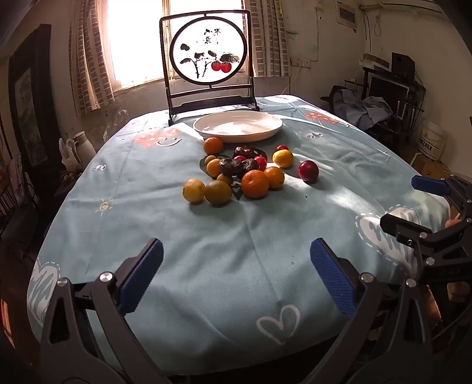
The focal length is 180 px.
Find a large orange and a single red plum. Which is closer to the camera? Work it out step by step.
Large orange: at (255, 183), depth ≈ 27.4 cm
Single red plum: at (308, 170), depth ≈ 30.7 cm
Compare the depths: 27.4 < 30.7
Answer: large orange
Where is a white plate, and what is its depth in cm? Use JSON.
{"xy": [237, 126], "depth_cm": 54.0}
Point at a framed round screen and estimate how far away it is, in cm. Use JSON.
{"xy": [208, 50], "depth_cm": 54.9}
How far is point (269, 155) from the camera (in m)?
0.403
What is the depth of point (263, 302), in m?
0.149
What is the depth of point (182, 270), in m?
0.192
